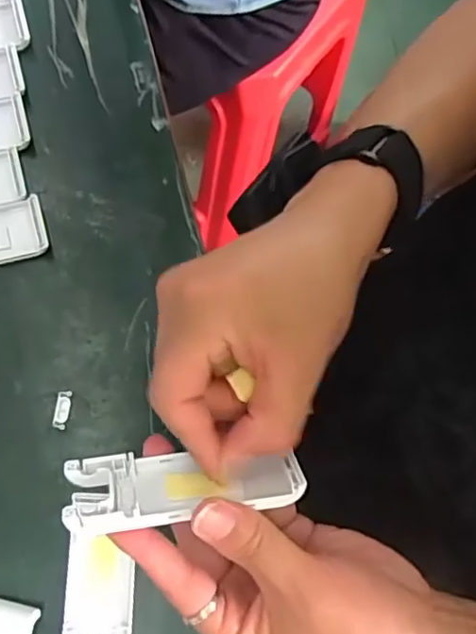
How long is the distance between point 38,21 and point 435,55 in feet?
0.887

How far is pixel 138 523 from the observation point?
245 millimetres

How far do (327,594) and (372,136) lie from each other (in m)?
0.216

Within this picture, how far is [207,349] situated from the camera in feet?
0.794

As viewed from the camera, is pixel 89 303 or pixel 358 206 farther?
pixel 89 303

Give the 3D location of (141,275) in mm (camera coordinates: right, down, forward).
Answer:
(-66, -25, 394)

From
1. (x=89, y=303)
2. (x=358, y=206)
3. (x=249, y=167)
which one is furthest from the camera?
(x=249, y=167)

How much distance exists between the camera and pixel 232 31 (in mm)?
691

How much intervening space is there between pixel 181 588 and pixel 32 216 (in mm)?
253

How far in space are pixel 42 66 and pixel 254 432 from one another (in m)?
0.322

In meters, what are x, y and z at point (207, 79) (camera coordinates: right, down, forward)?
(-0.042, -0.276, 0.741)

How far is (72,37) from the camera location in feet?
1.457

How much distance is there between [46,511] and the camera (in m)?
0.343

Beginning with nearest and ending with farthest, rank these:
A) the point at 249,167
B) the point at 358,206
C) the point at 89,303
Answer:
1. the point at 358,206
2. the point at 89,303
3. the point at 249,167

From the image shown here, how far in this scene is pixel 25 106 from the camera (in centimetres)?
41.3

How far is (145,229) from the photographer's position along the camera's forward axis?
40.4 cm

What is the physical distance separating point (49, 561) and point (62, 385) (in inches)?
4.17

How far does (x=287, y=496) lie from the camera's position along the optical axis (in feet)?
0.839

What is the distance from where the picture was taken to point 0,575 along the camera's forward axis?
1.068 feet

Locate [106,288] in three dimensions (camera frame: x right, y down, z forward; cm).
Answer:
(-8.8, -1.7, 38.7)

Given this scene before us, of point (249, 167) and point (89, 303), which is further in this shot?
point (249, 167)

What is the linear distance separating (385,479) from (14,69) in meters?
0.377
